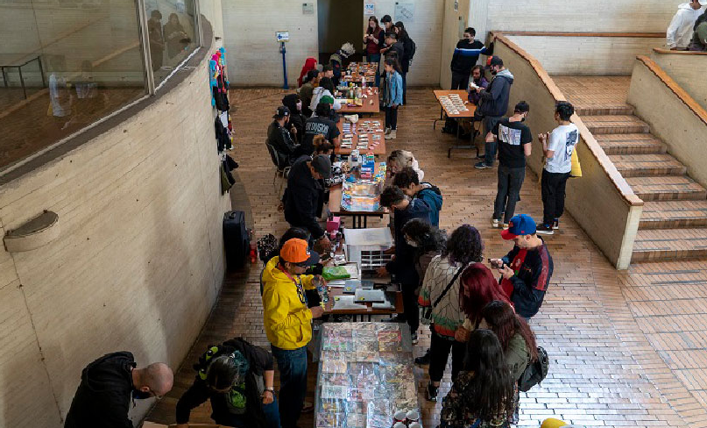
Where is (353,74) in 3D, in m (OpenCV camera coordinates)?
(0.00, -3.05, 13.85)

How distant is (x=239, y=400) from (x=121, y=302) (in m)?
1.40

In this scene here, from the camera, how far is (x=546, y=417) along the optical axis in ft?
20.4

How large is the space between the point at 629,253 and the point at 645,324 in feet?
4.45

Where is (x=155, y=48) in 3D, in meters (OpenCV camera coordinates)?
(-1.94, -1.62, 6.21)

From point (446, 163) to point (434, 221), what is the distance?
17.7ft

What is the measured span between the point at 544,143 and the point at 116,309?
618 centimetres

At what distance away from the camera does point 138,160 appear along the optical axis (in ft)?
18.0

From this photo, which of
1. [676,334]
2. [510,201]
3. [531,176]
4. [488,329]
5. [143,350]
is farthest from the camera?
[531,176]

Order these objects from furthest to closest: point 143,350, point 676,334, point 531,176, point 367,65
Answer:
point 367,65 → point 531,176 → point 676,334 → point 143,350

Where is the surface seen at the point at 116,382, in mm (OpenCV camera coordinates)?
(-1597, 1134, 4272)

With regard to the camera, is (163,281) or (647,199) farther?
(647,199)

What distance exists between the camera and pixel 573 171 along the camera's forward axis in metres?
9.20

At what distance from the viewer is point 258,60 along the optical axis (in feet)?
54.2

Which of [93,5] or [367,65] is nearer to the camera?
[93,5]

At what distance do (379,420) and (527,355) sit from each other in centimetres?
123

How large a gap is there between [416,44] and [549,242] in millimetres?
8536

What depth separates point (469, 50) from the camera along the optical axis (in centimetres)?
1320

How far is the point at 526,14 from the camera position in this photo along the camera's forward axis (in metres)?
13.9

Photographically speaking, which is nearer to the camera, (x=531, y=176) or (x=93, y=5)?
(x=93, y=5)

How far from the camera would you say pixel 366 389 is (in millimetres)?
5215

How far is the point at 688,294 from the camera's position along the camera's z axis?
8.21 m

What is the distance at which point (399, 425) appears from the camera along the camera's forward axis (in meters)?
4.82
